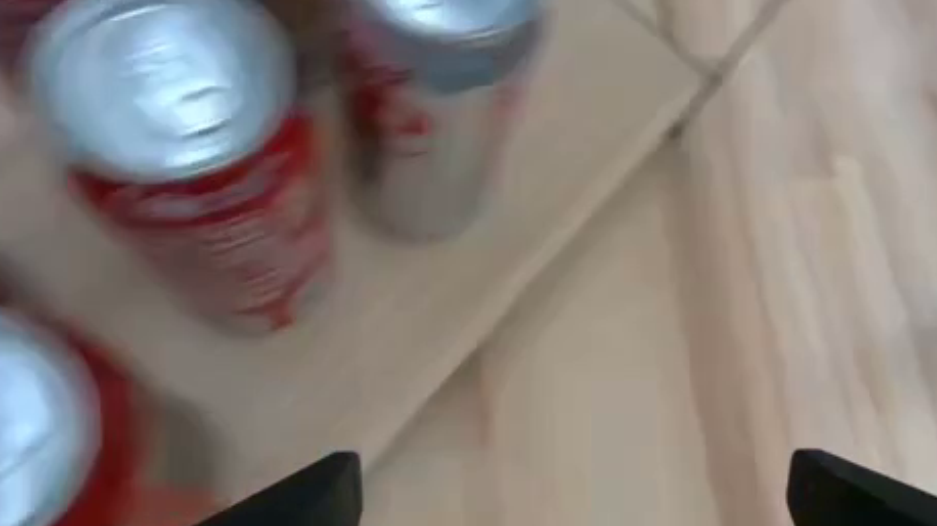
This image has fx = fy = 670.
Tell me how far into the scene the red can at x=164, y=82 sits, measured from the camera. Answer in a sentence.
The depth at the red can at x=164, y=82 is 0.155 m.
How far up or down in the gripper frame must the TCP shift to be aligned with the red can at x=164, y=82? Answer in a sentence.
Measured in the wrist cam image, the red can at x=164, y=82's vertical distance from the end effector's aim line is 0.062 m up.
how far left or right do the fingers have to go to be in line with the red can at x=164, y=82
Answer in a sentence.
The TCP must translate sideways to align with the red can at x=164, y=82, by 0.094 m to the left.
